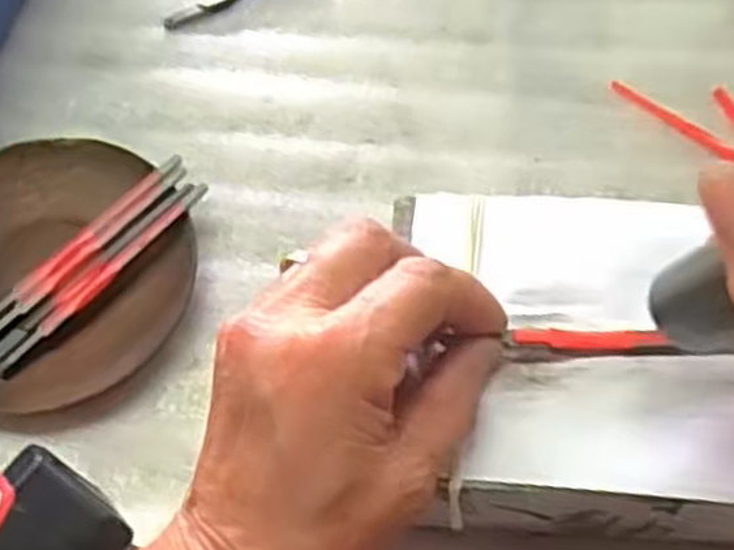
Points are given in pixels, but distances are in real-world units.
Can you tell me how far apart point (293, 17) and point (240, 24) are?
2.5 centimetres

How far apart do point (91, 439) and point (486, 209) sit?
0.164 metres

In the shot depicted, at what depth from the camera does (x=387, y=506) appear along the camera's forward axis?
0.254 meters

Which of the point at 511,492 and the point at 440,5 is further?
the point at 440,5

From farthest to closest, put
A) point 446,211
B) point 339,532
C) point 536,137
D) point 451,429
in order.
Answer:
point 536,137 > point 446,211 > point 451,429 > point 339,532

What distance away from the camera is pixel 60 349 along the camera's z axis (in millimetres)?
355

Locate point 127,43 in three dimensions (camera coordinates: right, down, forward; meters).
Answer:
(-0.110, -0.106, 0.431)

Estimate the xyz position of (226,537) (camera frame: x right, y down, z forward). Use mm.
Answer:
(-36, 66, 246)

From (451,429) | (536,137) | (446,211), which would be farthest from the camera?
(536,137)

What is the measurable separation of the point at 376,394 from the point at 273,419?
0.087 feet

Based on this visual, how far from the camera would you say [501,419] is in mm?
294

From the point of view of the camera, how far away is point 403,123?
16.26 inches

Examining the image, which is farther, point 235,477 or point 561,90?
point 561,90

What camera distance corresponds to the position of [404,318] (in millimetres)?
254

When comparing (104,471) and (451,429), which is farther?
(104,471)

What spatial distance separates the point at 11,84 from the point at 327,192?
0.151 meters

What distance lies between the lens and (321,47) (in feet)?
1.415

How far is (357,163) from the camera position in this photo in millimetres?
403

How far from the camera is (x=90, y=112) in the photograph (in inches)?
15.91

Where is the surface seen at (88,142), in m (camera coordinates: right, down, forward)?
(-0.117, -0.055, 0.394)

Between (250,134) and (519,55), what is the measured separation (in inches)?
4.99

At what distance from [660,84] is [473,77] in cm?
8.1

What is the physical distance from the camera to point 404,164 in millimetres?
402
